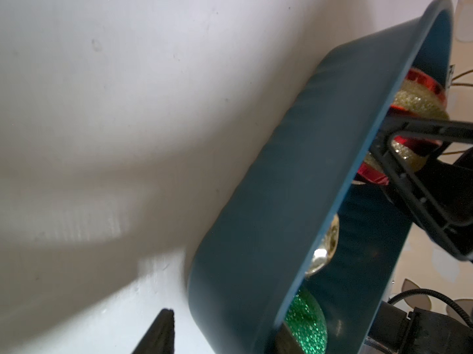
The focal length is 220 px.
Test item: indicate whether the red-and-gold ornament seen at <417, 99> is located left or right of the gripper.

right

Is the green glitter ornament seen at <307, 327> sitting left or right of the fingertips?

right

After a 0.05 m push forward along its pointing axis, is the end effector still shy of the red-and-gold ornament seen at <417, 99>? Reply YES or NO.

YES

